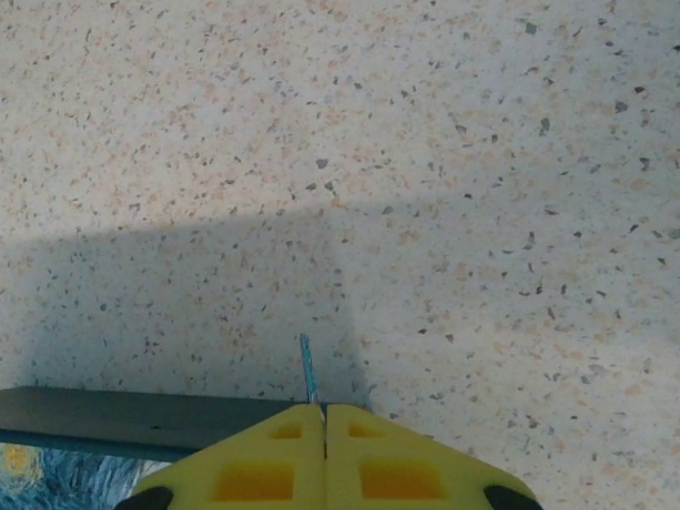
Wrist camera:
extra camera distance the key @ <308, 376> compared to the spot at pixel <222, 423> (mm) = 28
the spot at pixel <331, 126> camera distance (mm) = 177
range the key @ <308, 376> to the spot at pixel <307, 477> (mm) = 100
lens-to-spot at pixel <44, 128> distance (mm) = 228
lens-to-spot at pixel <307, 477> distance (mm) = 67
the spot at pixel <562, 457> observed depth (mm) = 142
distance the spot at pixel <384, 138> to the spot at pixel <313, 428> (mm) = 113
est. distance the spot at pixel <222, 423> to the spot at pixel <331, 126> (mm) = 103
